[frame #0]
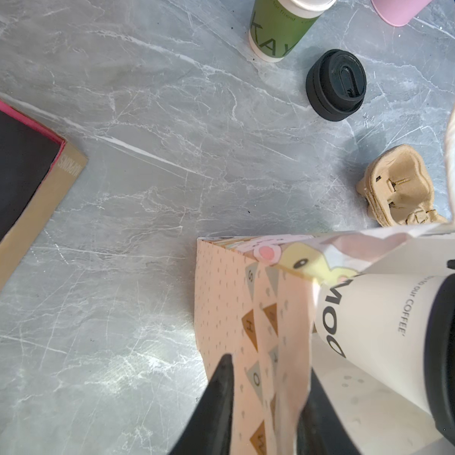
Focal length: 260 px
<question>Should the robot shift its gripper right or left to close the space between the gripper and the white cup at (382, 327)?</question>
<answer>Right</answer>
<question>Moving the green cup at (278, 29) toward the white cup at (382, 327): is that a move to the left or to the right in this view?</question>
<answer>Right</answer>
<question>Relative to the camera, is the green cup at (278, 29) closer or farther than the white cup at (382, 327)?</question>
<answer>Farther</answer>
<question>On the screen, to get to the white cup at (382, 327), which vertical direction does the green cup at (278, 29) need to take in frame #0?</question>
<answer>Down</answer>
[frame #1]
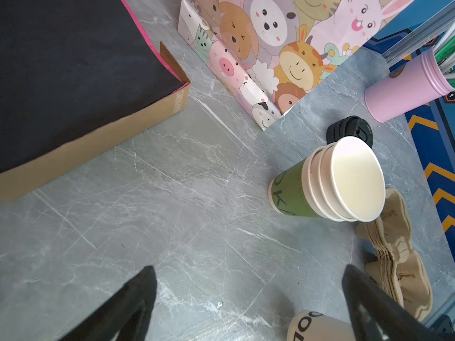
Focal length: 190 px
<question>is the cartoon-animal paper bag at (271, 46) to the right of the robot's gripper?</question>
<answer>Yes</answer>
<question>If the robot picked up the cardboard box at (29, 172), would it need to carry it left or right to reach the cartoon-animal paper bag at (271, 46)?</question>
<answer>Right</answer>
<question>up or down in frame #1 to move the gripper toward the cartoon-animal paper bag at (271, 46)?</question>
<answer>Up</answer>
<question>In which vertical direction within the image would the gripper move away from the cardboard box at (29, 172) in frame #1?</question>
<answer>Down</answer>
